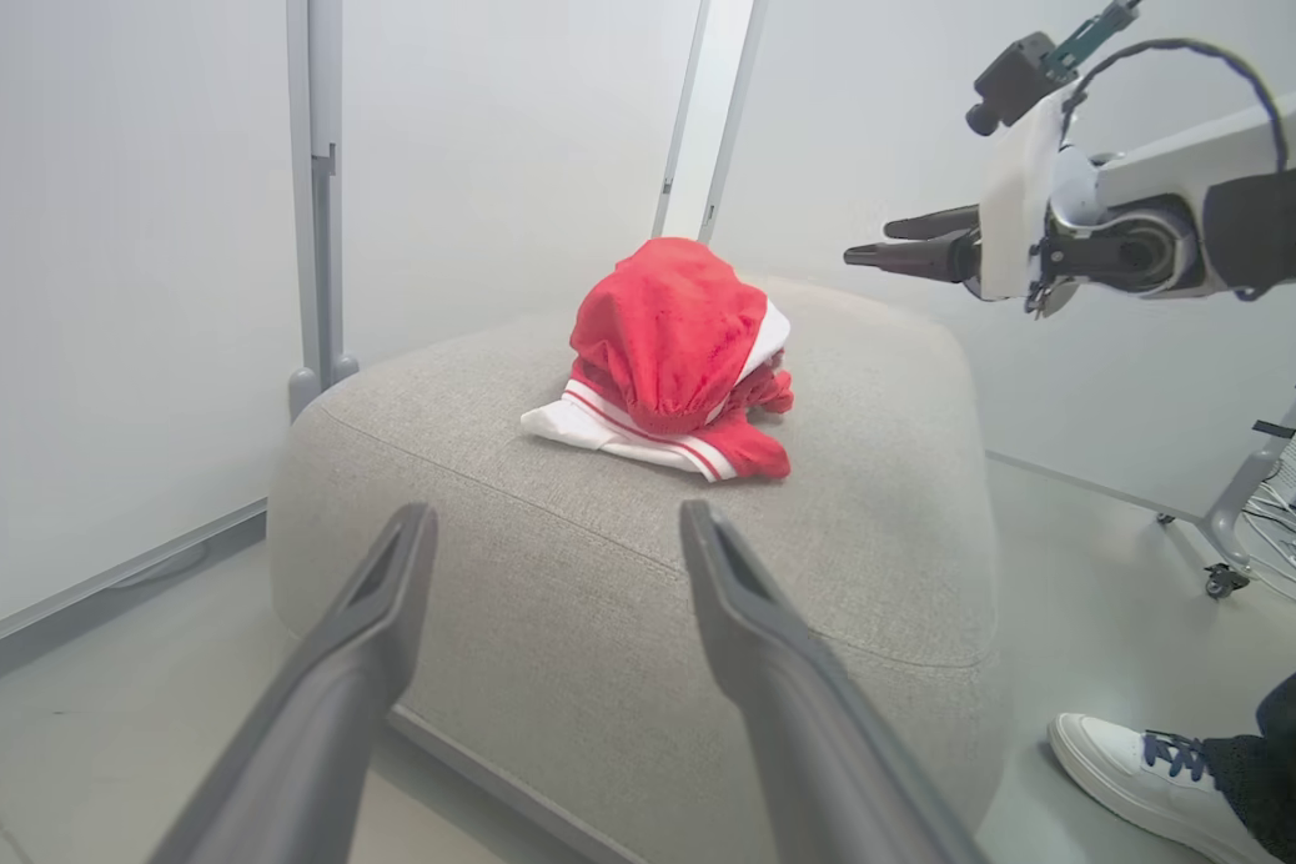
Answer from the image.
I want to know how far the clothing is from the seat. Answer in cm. 19.3 cm
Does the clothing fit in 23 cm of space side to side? yes
